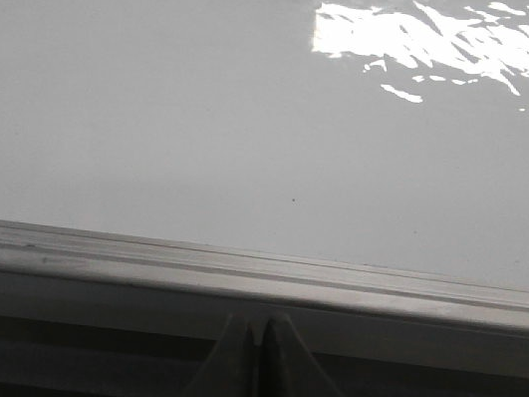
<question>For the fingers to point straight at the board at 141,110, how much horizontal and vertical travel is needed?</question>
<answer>48 mm to the left and 38 mm up</answer>
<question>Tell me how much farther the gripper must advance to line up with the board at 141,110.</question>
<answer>114 mm</answer>
